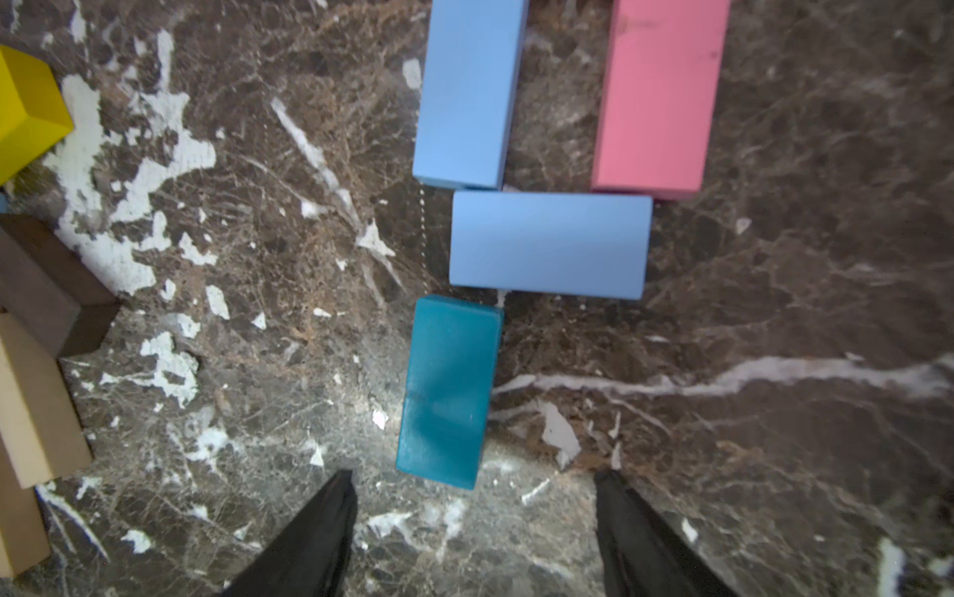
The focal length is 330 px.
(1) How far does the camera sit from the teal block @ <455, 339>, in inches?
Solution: Looks like 4.4 in.
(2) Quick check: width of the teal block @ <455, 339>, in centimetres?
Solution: Approximately 2.9 cm.
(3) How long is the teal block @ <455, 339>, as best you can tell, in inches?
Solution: around 2.3 in
